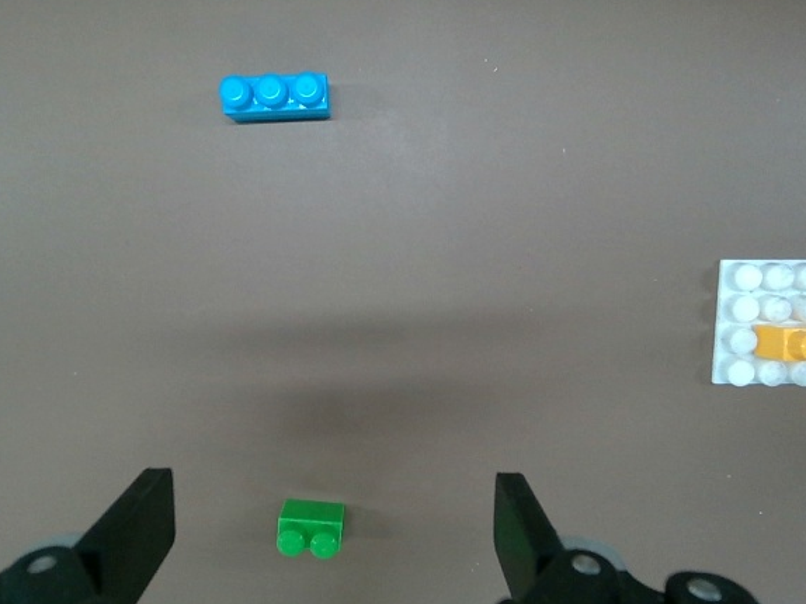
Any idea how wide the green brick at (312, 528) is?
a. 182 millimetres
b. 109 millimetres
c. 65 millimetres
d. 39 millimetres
c
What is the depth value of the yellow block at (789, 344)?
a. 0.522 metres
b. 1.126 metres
a
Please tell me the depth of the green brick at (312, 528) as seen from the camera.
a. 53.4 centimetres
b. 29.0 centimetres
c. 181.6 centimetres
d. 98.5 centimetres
a
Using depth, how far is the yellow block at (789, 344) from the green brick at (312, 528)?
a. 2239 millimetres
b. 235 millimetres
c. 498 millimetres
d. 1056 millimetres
c
